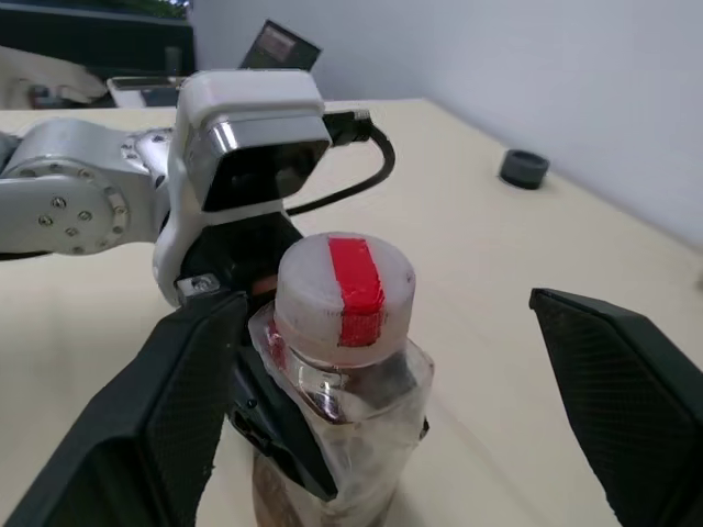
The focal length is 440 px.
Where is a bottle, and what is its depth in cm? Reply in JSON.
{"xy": [331, 340], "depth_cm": 11.0}
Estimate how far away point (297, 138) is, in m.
0.14
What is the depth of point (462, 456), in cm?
26.5
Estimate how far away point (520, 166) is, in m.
0.60
